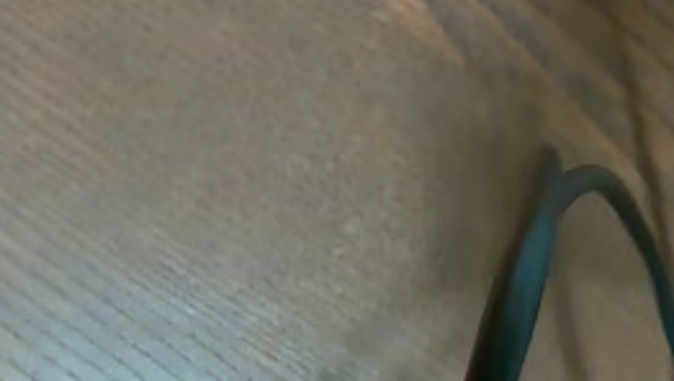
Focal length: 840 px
Compute the norm of the vector from the surface at 39,276 to the surface at 371,359. A rough figure will do. -> 4 inches.
the camera and the surface at 544,104 more than 20 inches apart? -> No.
distance from camera to the surface at 371,359? A rough figure will do. -> 10 inches.
Taking depth into account, what's the distance between the surface at 348,353 and the surface at 387,27? A rough figure will do. -> 4 inches.
How far away from the viewer does the surface at 387,27 sit? A rough figure will do. -> 11 inches.
Tell me the distance between the surface at 266,317 and the surface at 595,39. A rough figure will do. -> 6 inches.
What's the range from the camera to the surface at 39,276? A rough figure will do. -> 11 inches.
